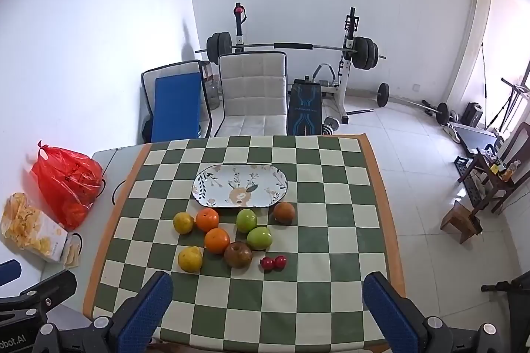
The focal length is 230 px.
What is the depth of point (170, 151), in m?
0.783
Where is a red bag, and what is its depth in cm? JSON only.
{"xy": [73, 182], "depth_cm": 56.3}
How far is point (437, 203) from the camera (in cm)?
146.7
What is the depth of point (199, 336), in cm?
44.5
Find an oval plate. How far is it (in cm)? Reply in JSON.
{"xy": [229, 186], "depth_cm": 66.9}
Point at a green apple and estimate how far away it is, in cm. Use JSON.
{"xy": [245, 217], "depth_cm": 55.9}
